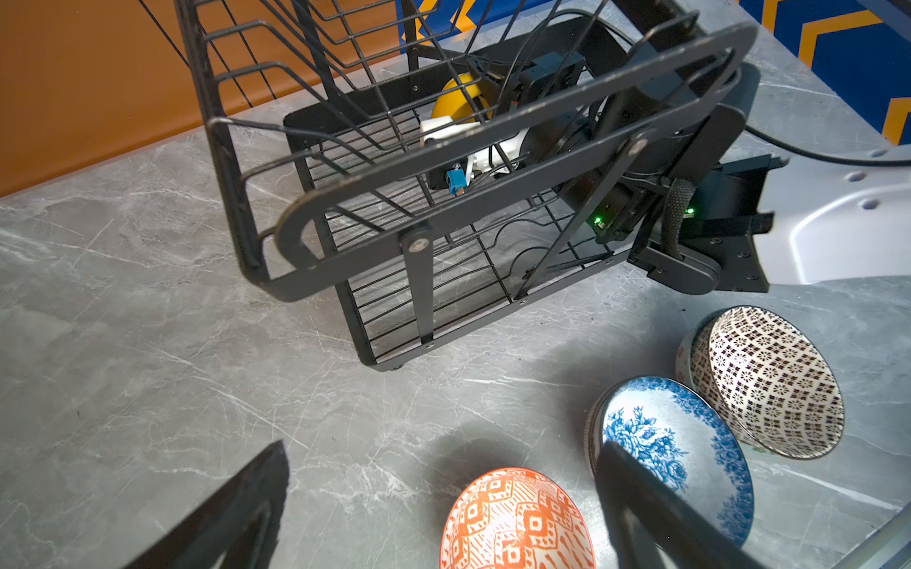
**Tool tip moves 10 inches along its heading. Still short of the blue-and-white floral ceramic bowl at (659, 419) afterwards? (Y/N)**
N

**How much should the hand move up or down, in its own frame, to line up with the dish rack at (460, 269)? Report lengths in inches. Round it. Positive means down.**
3

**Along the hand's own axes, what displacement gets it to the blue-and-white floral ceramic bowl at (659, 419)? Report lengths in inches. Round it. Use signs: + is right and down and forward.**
[8, 6, 6]

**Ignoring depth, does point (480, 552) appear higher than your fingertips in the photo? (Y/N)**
N

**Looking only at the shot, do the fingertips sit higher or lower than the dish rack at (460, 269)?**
lower

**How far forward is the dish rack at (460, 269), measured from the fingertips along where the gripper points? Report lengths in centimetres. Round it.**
27

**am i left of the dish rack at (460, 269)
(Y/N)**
Y

